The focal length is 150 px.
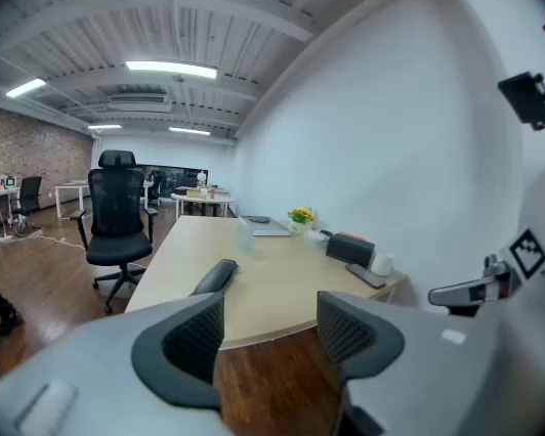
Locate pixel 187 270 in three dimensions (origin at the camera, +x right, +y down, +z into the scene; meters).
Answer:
(-0.261, 0.163, 0.428)

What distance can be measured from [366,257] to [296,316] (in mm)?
449

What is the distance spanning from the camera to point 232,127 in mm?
4517

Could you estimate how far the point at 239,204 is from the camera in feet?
11.924

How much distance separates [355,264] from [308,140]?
116.4 cm

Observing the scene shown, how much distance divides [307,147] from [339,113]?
0.425 meters

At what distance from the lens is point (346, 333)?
61mm

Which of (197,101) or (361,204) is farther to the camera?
(197,101)

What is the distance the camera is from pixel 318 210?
1186 millimetres

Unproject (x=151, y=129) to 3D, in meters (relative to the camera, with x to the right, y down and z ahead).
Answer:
(-3.706, -2.750, 3.637)

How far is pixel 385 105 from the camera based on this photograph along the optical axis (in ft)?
2.139

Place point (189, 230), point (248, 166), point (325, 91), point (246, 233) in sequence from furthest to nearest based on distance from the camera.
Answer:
point (248, 166), point (325, 91), point (189, 230), point (246, 233)

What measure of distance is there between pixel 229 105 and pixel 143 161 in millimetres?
3112

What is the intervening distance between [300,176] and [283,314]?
4.226 feet

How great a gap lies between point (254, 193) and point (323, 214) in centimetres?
168.9

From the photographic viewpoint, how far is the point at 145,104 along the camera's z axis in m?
2.352

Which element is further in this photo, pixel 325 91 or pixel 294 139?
pixel 294 139

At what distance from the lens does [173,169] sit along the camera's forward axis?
421.2cm

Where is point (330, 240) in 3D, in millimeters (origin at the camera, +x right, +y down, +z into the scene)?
(269, 102, 690)

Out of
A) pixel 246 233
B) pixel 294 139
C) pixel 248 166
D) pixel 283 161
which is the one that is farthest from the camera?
pixel 248 166

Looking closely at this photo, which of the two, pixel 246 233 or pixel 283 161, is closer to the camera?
pixel 246 233

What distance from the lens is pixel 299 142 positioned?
1462 millimetres

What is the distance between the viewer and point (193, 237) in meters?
0.686
